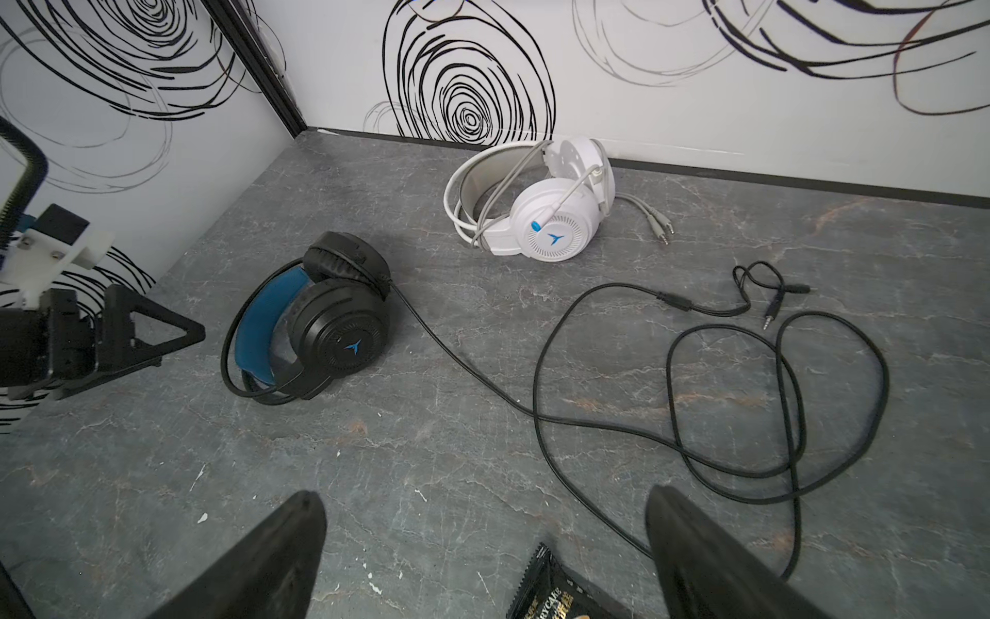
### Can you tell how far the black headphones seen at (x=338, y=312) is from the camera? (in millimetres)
336 millimetres.

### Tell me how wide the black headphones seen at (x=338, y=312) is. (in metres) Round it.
Around 0.25 metres, I'd say.

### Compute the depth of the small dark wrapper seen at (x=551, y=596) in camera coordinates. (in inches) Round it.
Its depth is about 10 inches.

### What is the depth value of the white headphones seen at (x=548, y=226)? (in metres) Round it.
It's 0.37 metres away.

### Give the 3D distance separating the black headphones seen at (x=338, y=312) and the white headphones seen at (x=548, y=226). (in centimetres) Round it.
Looks like 23 centimetres.

